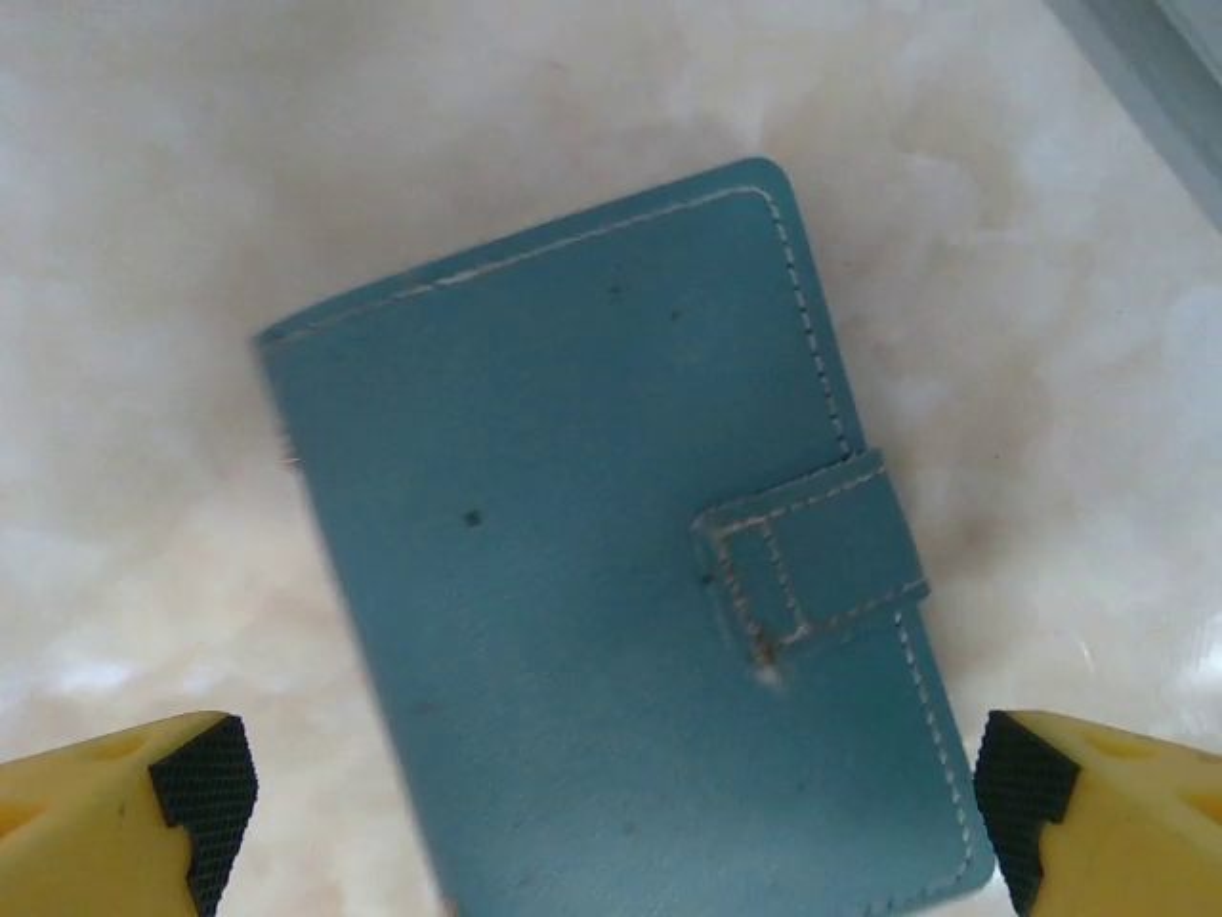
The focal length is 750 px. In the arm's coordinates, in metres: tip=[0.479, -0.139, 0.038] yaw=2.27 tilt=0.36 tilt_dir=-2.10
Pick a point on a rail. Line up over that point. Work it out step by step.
Rail: pixel (1146, 58)
Going straight down, the gripper lands at: (622, 727)
Error right in the picture ≈ 0.070 m
Error up in the picture ≈ 0.088 m
Picture right, in the arm's axes = (cos(yaw), sin(yaw)) = (cos(2.27), sin(2.27)) = (-0.644, 0.765)
Picture up, in the arm's axes = (-sin(yaw), cos(yaw)) = (-0.765, -0.644)
Move = error right × picture right + error up × picture up = 0.070 × (-0.644, 0.765) + 0.088 × (-0.765, -0.644) = (-0.112, -0.003) m
Goal = tip + move = (0.479, -0.139) + (-0.112, -0.003) = (0.367, -0.142) m
Distance to move = √((-0.112)² + (-0.003)²) = 0.112 m
Lined up before the move (within 0.02 m)? 0.112 ≥ 0.02, so no
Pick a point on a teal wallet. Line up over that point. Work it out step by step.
Teal wallet: pixel (613, 535)
Going straight down, the gripper lands at: (622, 727)
Error right in the picture ≈ -0.001 m
Error up in the picture ≈ 0.025 m
Picture right, in the arm's axes = (cos(yaw), sin(yaw)) = (cos(2.27), sin(2.27)) = (-0.644, 0.765)
Picture up, in the arm's axes = (-sin(yaw), cos(yaw)) = (-0.765, -0.644)
Move = error right × picture right + error up × picture up = -0.001 × (-0.644, 0.765) + 0.025 × (-0.765, -0.644) = (-0.018, -0.017) m
Goal = tip + move = (0.479, -0.139) + (-0.018, -0.017) = (0.461, -0.156) m
Distance to move = √((-0.018)² + (-0.017)²) = 0.025 m
Lined up before the move (within 0.02 m)? 0.025 ≥ 0.02, so no
